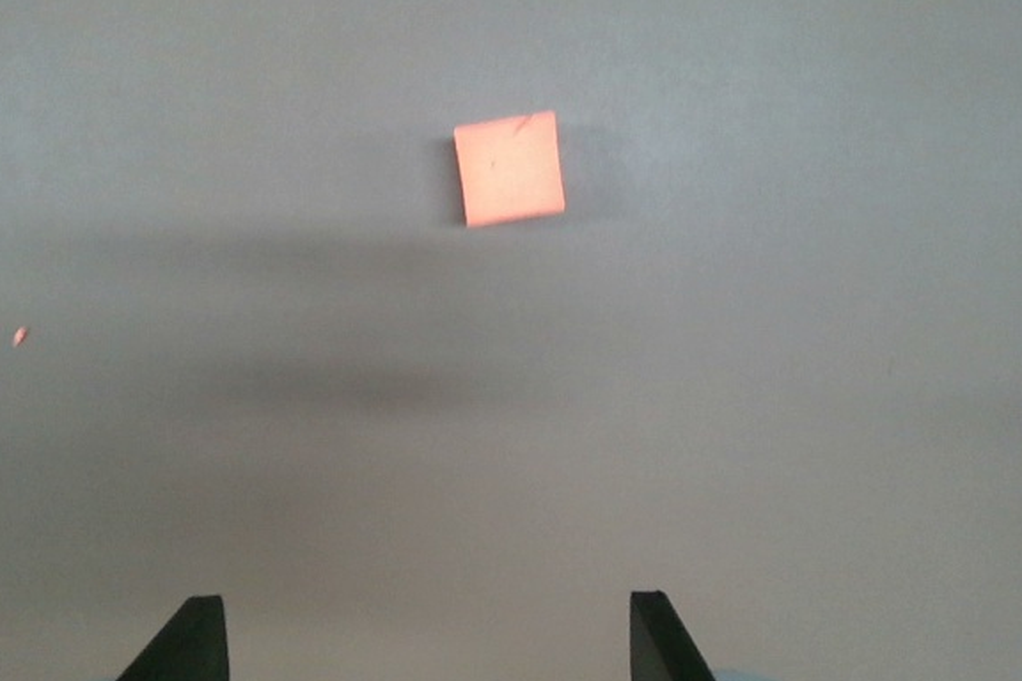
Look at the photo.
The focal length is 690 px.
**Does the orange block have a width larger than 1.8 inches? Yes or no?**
yes

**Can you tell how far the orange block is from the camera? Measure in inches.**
16.8 inches

